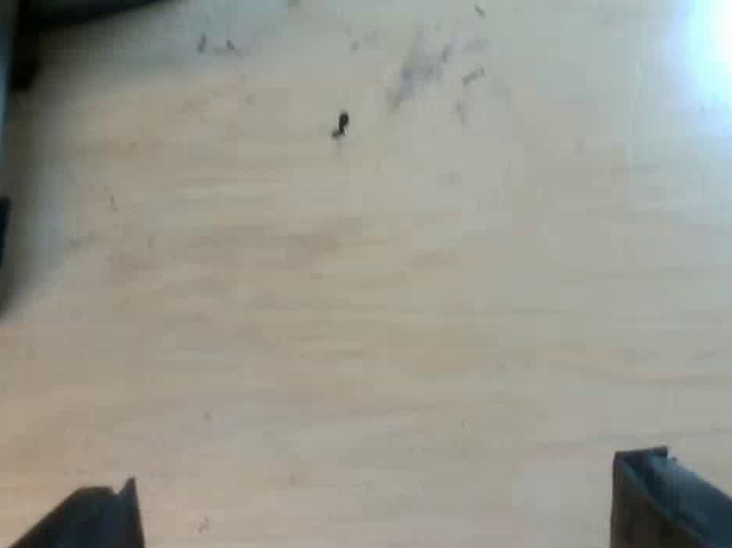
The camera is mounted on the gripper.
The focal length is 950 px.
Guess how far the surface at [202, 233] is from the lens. Its depth is about 0.364 meters.
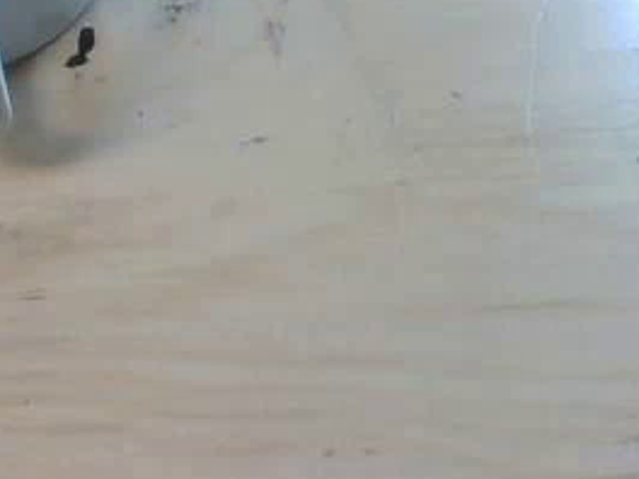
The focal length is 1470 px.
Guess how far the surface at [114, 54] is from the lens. Its depth is about 0.368 meters.
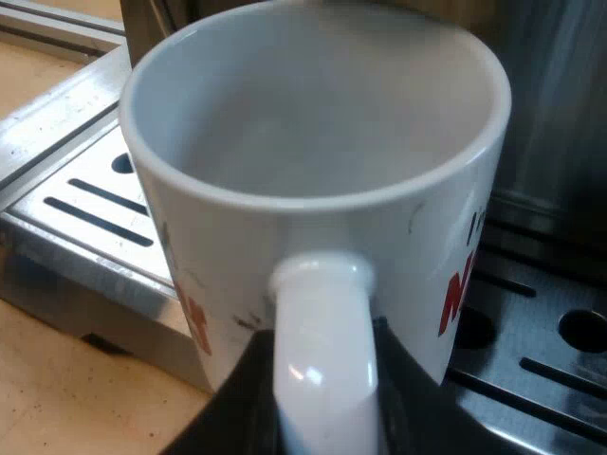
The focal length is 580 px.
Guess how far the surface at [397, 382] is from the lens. Its depth is about 0.084 meters.
